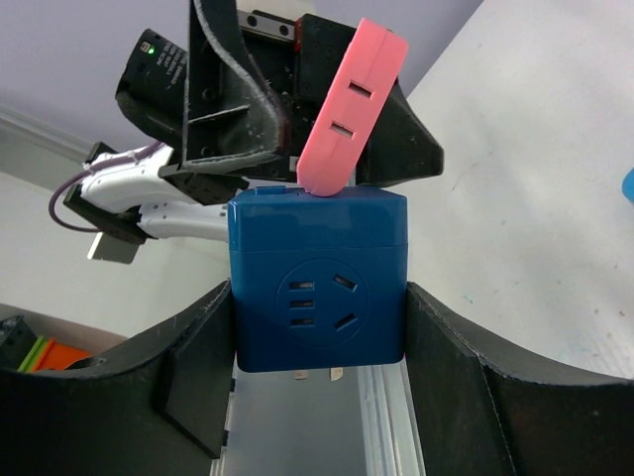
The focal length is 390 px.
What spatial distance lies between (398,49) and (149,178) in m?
0.352

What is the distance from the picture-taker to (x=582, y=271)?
284mm

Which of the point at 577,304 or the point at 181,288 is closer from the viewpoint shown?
the point at 577,304

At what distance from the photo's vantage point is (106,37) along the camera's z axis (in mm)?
599

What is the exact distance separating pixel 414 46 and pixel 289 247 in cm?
60.2

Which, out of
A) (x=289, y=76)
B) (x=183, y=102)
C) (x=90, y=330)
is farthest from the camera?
(x=90, y=330)

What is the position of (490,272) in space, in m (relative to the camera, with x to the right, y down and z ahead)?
(0.154, 0.026, 0.361)

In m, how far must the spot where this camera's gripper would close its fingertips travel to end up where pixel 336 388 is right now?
0.392

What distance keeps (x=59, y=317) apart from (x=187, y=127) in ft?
8.544

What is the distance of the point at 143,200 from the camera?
457mm

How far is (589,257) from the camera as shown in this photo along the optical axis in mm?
284

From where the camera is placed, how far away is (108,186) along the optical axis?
450 mm

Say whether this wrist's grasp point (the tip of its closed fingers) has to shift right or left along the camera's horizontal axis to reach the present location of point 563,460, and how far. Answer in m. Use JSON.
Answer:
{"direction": "right", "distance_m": 0.034}

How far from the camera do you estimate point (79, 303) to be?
235.8cm

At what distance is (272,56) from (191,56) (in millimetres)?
56

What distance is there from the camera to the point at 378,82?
11.4cm

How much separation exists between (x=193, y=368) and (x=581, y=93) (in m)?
0.398

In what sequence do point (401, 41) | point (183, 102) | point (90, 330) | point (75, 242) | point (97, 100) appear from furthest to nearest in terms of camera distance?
point (75, 242)
point (90, 330)
point (97, 100)
point (183, 102)
point (401, 41)

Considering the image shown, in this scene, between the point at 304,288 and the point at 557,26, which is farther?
the point at 557,26

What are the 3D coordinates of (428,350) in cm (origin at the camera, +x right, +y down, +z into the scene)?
(2.9, 3.0, 10.9)

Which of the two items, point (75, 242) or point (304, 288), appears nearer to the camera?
point (304, 288)

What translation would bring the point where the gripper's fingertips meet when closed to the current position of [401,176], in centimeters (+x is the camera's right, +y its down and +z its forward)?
(4.1, -5.3, 5.4)

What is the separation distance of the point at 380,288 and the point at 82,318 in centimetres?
268.6

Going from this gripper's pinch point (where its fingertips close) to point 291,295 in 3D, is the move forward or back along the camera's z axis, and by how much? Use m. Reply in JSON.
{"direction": "back", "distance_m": 0.023}

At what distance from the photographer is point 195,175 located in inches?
13.36

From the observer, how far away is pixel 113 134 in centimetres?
71.4

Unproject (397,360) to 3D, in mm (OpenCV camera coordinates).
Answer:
(25, 40, 135)
